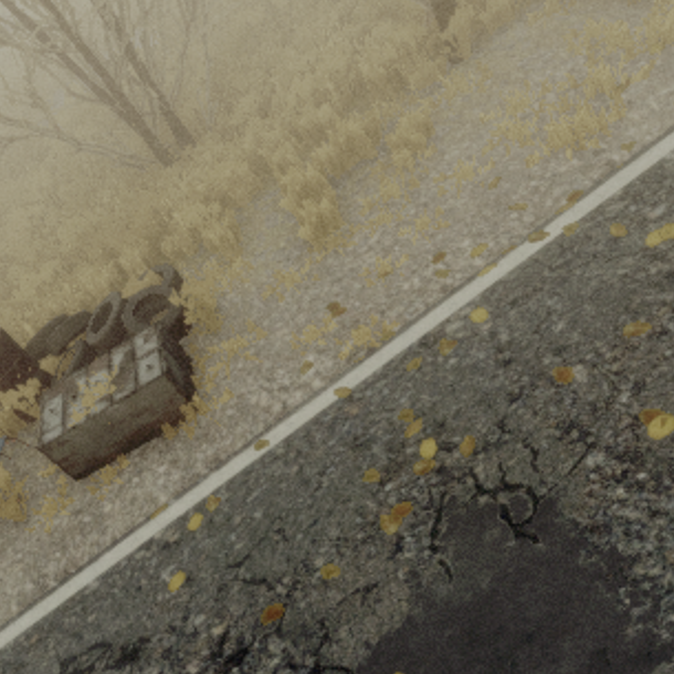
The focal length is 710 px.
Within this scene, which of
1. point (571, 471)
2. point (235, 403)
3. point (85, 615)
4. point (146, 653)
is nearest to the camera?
point (571, 471)

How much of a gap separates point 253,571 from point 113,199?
659 cm

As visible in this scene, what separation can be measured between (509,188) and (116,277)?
4.32 meters

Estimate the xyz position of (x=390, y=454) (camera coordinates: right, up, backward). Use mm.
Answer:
(317, -756, -4429)

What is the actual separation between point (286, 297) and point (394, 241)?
1041 mm

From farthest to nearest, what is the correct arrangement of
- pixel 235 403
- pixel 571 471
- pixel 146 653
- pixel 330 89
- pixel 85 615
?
1. pixel 330 89
2. pixel 235 403
3. pixel 85 615
4. pixel 146 653
5. pixel 571 471

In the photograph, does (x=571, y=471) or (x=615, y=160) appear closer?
(x=571, y=471)

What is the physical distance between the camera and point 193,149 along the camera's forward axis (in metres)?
9.34

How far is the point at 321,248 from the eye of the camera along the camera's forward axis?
6743 millimetres

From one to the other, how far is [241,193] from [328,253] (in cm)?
192

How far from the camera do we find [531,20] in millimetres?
7846

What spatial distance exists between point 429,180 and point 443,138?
1.99ft

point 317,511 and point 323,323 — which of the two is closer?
point 317,511

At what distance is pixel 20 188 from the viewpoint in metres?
10.6

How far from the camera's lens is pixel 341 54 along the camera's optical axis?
8722mm

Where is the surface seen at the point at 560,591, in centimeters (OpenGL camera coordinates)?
(105, -122, -333)

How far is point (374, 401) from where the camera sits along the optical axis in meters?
4.86

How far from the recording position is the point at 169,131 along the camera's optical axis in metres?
9.75

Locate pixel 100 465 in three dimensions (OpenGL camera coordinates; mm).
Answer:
(-2069, -1122, -5874)

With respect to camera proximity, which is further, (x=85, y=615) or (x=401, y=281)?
(x=401, y=281)

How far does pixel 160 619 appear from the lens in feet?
13.8

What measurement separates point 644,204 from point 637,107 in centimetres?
141

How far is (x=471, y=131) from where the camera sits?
276 inches
